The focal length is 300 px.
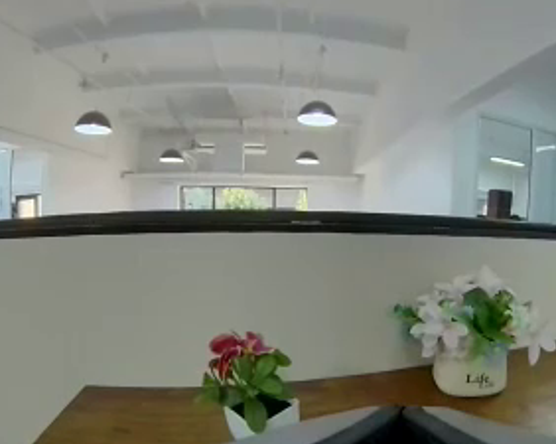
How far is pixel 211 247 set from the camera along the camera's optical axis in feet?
1.56

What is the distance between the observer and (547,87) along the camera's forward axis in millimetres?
2677

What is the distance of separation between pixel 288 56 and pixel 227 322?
14.792ft

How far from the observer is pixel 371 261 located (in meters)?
0.46

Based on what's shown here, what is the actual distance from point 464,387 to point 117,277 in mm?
573

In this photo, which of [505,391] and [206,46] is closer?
[505,391]

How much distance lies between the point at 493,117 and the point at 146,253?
3.94 m

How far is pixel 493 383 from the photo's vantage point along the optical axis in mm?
327

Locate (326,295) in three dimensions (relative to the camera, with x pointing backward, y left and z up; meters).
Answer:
(-0.469, -0.074, -0.117)

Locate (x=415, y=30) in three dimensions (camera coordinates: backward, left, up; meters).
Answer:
(-3.312, -1.556, 2.574)

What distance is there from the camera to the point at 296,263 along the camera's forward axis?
471 mm

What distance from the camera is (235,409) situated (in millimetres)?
312

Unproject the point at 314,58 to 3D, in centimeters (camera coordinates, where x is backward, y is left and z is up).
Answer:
(-418.1, -39.5, 238.2)

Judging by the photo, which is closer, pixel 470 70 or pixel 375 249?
pixel 375 249

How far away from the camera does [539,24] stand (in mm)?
1347

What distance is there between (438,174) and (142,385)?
11.537ft

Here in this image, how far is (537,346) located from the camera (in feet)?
0.86

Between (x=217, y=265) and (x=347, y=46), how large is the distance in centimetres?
424.4

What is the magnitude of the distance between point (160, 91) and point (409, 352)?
5589 millimetres

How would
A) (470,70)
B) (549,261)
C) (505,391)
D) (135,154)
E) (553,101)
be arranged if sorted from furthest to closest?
(135,154)
(553,101)
(470,70)
(549,261)
(505,391)

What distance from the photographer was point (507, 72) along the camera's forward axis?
5.946 feet

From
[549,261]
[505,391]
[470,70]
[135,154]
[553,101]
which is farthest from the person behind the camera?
[135,154]

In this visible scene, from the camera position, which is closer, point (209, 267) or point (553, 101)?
point (209, 267)
